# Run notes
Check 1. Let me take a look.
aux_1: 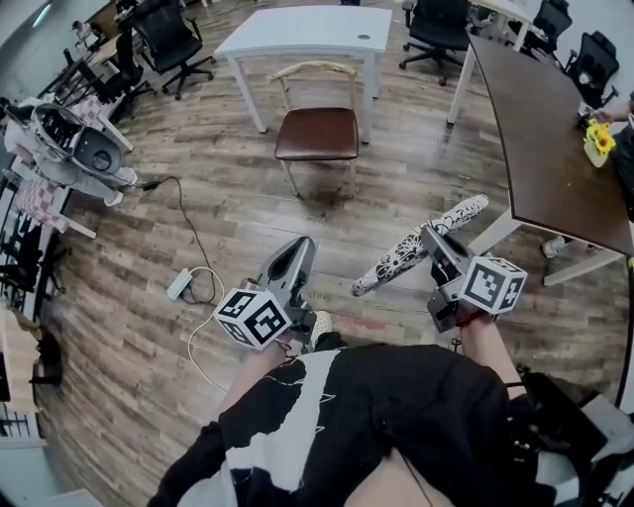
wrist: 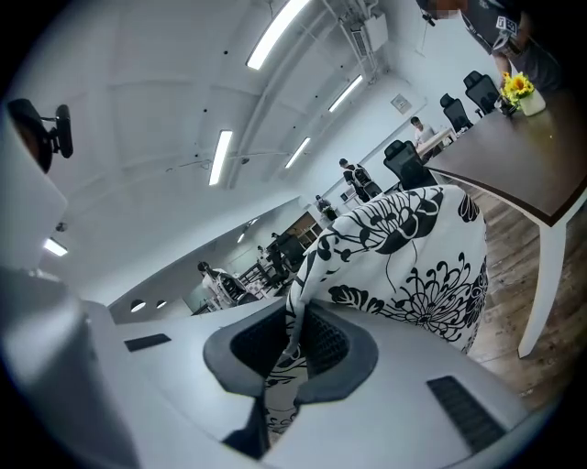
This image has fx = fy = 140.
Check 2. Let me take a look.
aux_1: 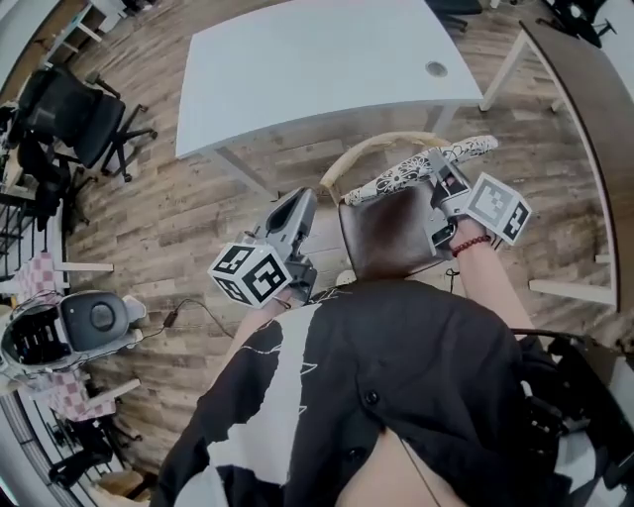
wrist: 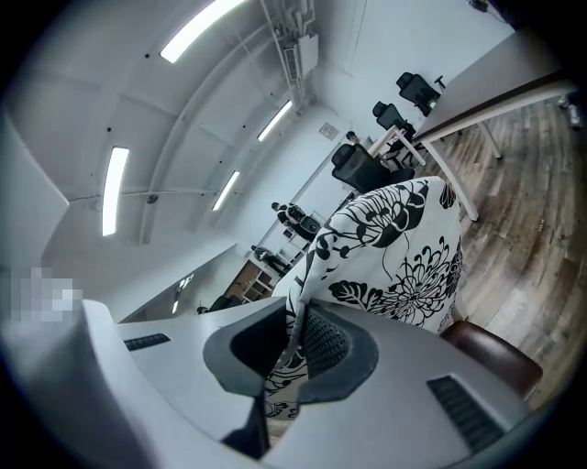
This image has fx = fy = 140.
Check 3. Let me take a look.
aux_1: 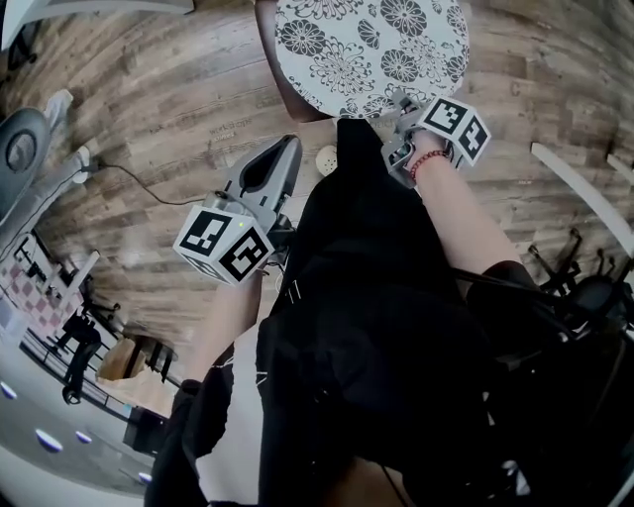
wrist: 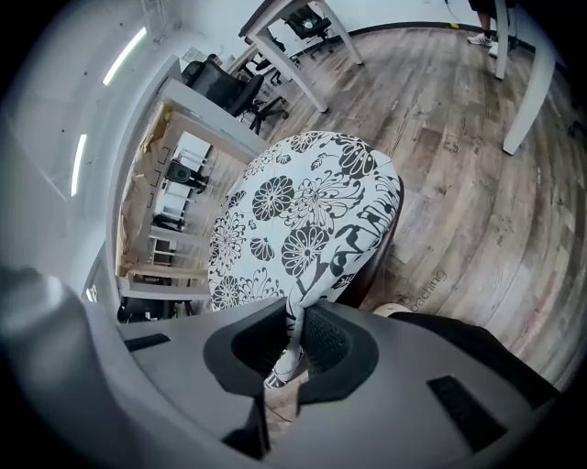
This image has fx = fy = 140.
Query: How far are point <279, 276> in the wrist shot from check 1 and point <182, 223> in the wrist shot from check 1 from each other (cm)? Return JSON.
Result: {"answer_cm": 286}
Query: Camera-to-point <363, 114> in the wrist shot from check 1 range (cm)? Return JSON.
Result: {"answer_cm": 345}
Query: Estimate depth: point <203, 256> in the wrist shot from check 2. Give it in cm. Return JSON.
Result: {"answer_cm": 356}
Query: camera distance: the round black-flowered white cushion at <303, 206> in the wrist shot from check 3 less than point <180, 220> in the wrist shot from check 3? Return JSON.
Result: {"answer": true}
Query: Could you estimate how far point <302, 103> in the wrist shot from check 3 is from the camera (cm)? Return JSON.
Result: {"answer_cm": 106}
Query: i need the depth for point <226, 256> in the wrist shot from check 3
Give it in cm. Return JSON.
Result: {"answer_cm": 30}
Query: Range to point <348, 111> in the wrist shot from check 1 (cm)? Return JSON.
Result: {"answer_cm": 363}
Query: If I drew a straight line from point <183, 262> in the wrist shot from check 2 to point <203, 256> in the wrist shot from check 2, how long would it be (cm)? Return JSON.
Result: {"answer_cm": 63}
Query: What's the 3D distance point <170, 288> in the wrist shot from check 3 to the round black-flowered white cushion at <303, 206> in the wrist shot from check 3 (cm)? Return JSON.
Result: {"answer_cm": 75}
